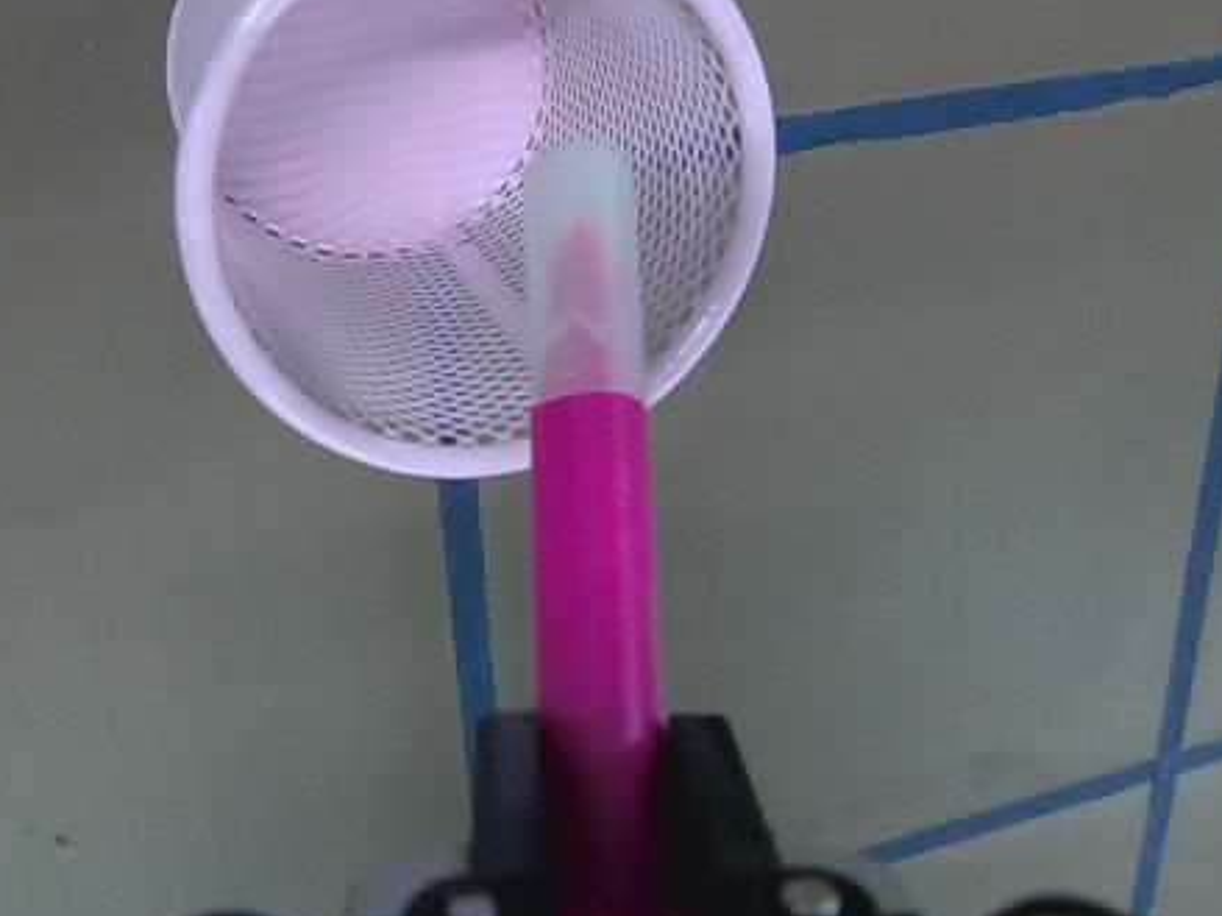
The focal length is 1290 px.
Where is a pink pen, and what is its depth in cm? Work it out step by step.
Location: (591, 424)
Opposite edges: (534, 573), (654, 569)
Apparent size = sqrt((654 - 534)^2 + (573 - 569)^2) = 120 px
True size ≈ 1.4 cm
Distance = focal length * true size / apparent size = 1290 * 1.4 / 120 = 15.0 cm
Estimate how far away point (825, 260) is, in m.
0.33
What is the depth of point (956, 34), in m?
0.32
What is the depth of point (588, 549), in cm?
15.5
